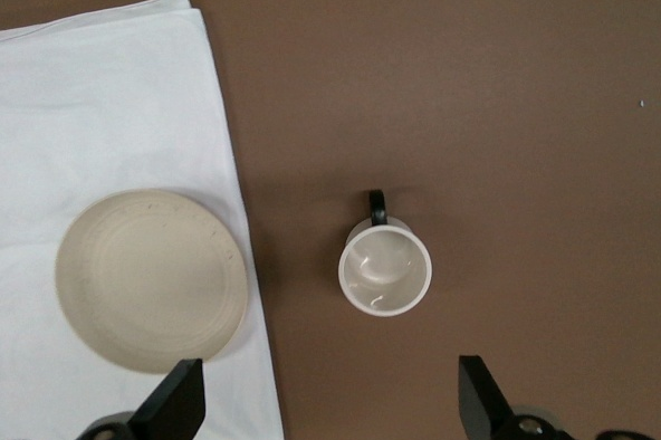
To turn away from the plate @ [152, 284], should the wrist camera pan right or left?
right

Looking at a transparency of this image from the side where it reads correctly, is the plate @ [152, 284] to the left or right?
left

